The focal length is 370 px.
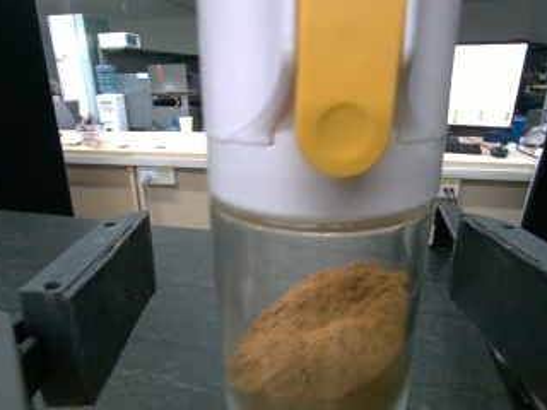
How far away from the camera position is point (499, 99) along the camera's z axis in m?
1.58

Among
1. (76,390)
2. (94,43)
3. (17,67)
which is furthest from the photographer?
(94,43)

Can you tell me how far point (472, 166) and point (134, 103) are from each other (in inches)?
159.59

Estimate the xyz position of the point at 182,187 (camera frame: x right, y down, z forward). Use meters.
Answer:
(-0.375, -0.073, 1.517)

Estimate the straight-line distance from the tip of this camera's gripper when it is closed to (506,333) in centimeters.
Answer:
5.8

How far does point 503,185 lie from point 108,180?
1.50m

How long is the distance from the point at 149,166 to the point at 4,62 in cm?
56.8

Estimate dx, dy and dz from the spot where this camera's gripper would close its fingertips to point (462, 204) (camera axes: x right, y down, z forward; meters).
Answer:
(0.667, -0.010, 1.221)

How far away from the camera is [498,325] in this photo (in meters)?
0.08

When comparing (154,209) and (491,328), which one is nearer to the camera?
(491,328)

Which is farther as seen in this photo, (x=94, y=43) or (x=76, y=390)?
(x=94, y=43)

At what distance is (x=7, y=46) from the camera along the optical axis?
1074 millimetres

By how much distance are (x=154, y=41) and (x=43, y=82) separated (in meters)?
3.88

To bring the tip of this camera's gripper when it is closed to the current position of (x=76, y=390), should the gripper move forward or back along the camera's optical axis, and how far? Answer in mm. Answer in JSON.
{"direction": "back", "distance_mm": 45}

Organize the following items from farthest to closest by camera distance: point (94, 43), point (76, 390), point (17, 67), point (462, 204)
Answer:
point (94, 43)
point (462, 204)
point (17, 67)
point (76, 390)

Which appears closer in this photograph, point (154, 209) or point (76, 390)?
point (76, 390)

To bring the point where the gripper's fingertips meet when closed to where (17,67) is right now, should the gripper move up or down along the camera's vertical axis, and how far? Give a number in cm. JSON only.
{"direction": "up", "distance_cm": 41.8}

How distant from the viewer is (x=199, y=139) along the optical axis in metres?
1.81

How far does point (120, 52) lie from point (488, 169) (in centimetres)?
421.6

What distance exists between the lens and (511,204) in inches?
51.92

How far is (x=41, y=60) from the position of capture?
108.1 centimetres

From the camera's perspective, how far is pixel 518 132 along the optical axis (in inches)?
63.11

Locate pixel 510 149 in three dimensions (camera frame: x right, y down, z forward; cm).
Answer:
(95.0, -22.3, 149.8)

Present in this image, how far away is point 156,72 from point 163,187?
332.0 centimetres

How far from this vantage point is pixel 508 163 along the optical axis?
1342mm

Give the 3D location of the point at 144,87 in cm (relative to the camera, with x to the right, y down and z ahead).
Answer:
(-153.0, -138.8, 436.8)

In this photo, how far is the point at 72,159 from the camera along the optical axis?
151.0cm
